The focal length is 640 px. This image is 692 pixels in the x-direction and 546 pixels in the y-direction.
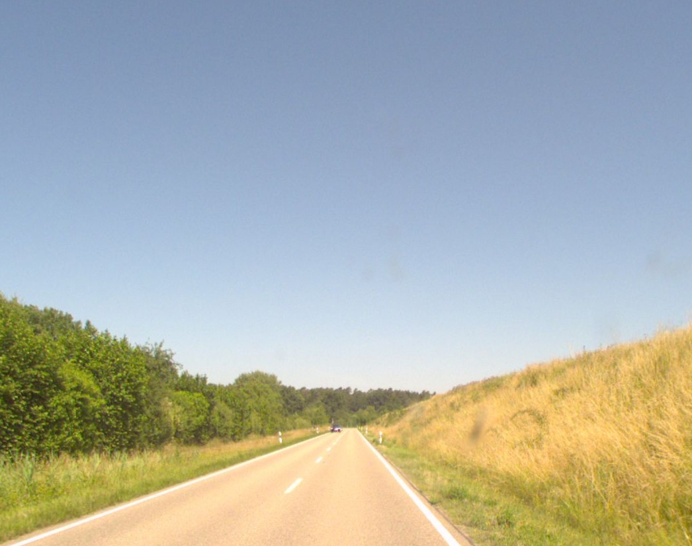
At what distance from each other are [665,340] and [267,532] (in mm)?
17631

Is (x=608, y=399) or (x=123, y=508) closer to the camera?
(x=123, y=508)

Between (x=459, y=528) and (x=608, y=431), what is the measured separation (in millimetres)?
5010

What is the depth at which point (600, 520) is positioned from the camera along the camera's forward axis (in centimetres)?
883

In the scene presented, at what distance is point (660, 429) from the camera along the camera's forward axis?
10561 mm

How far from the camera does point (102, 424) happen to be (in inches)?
1246

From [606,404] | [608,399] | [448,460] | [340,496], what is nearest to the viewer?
[340,496]

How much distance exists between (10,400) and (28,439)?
175 centimetres

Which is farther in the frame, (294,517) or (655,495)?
(294,517)

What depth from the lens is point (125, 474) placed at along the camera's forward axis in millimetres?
18412

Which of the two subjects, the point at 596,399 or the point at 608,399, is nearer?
the point at 608,399

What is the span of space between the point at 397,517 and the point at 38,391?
20003 millimetres

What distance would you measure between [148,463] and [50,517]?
1201cm

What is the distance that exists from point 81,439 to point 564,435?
917 inches

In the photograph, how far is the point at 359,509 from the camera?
10.8m

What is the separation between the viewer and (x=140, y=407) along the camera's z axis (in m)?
36.2

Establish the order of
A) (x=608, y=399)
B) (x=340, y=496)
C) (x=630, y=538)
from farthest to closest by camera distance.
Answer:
(x=608, y=399) > (x=340, y=496) > (x=630, y=538)

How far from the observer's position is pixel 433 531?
8.41m

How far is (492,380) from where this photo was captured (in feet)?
159

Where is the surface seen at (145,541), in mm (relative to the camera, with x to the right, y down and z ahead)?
(-2659, 3482, 7964)

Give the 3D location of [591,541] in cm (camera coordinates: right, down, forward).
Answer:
(330, 352, 802)

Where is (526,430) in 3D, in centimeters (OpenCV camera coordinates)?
(525, 451, 1810)

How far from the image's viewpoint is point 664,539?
7.23 metres
